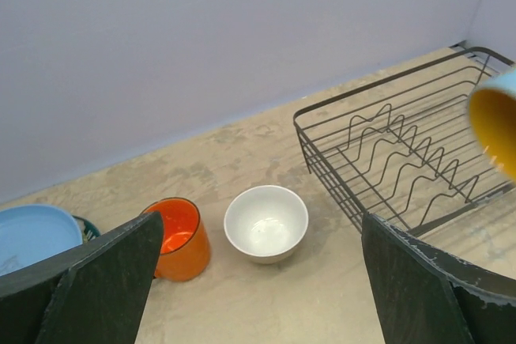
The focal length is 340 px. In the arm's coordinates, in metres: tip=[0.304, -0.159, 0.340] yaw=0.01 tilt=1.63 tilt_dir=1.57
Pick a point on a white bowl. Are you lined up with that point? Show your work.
White bowl: at (267, 213)
Going straight down, the gripper lands: below the picture
Error right in the picture ≈ -0.030 m
Error up in the picture ≈ 0.225 m
Picture right, in the arm's axes = (cos(yaw), sin(yaw)) = (cos(0.01), sin(0.01)) = (1.000, 0.010)
Picture up, in the arm's axes = (-sin(yaw), cos(yaw)) = (-0.010, 1.000)
Move = error right · picture right + error up · picture up = -0.030 · (1.000, 0.010) + 0.225 · (-0.010, 1.000) = (-0.032, 0.225) m
New position = tip + move = (0.304, -0.159) + (-0.032, 0.225) = (0.272, 0.066) m
Distance to move = √((-0.032)² + 0.225²) = 0.227 m
Lined up (within 0.02 m)? 0.227 ≥ 0.02, so no
